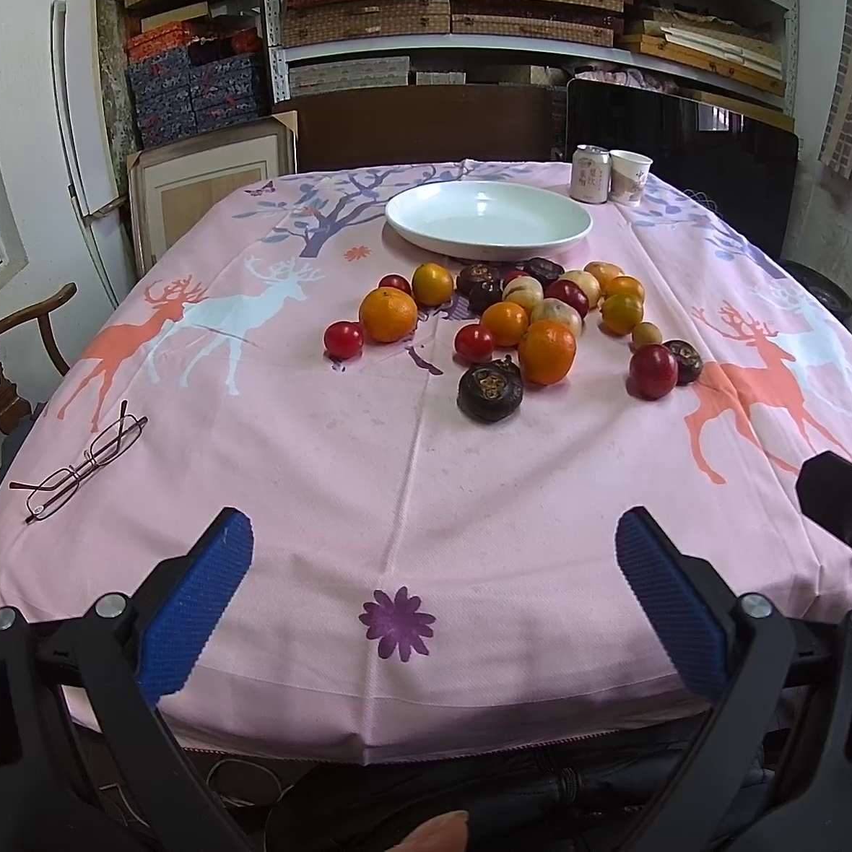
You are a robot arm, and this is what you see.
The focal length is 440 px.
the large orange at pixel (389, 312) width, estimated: 47 mm.
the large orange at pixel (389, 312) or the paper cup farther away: The paper cup.
